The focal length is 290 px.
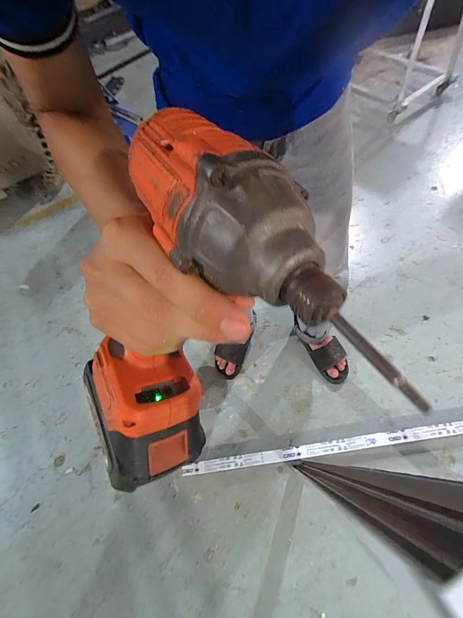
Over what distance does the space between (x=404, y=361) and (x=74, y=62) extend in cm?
115.3

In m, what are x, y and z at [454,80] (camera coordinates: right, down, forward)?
(1.152, -1.178, 1.477)

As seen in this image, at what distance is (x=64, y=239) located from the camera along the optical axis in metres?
1.50

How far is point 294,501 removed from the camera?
0.87 metres

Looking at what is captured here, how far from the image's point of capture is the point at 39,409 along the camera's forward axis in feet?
3.56

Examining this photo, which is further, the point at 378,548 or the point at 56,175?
the point at 56,175

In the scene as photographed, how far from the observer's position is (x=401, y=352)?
1041mm

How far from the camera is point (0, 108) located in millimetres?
1317

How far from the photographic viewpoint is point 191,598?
78.4 cm

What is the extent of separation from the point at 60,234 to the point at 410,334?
5.580 ft

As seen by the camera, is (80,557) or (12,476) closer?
(80,557)

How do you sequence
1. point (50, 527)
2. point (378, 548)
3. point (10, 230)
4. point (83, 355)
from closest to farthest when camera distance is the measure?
point (378, 548) < point (50, 527) < point (83, 355) < point (10, 230)

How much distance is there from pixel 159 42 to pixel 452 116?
168.6cm

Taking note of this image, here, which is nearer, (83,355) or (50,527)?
(50,527)

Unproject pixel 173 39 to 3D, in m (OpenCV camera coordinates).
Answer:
(-0.084, -0.391, 0.415)

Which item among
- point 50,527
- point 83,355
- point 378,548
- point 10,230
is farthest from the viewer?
point 10,230

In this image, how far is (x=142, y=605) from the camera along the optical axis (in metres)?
0.78

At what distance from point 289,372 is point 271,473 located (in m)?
0.34

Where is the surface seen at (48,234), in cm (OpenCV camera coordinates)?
(-95.1, -38.6, 148.8)

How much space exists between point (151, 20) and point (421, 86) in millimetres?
1741

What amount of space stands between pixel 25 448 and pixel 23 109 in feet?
5.33

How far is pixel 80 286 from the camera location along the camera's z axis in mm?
1372

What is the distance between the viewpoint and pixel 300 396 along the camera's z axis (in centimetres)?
102.3
